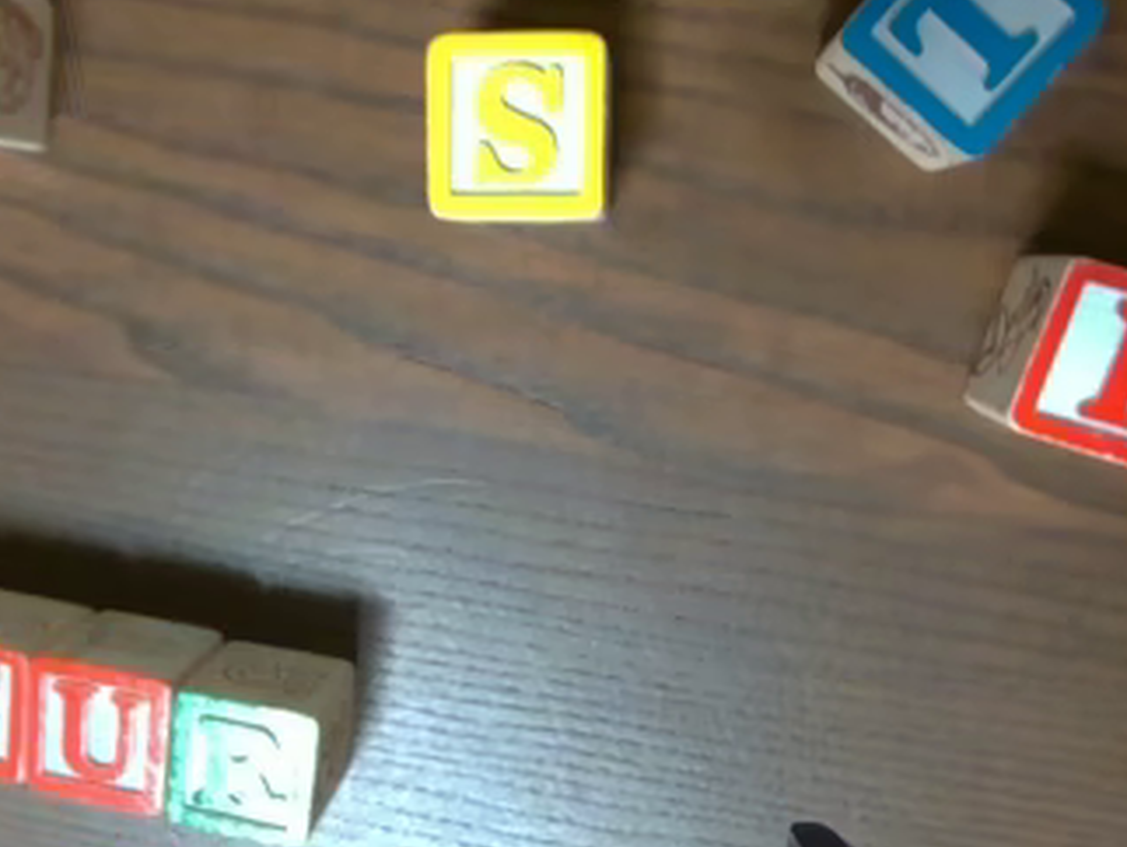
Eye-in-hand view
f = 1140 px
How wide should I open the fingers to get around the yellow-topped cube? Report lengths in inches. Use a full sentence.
The true width of the yellow-topped cube is 1.2 in.
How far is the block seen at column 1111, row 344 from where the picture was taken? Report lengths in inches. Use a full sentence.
The block seen at column 1111, row 344 sits 7.3 in from the camera.
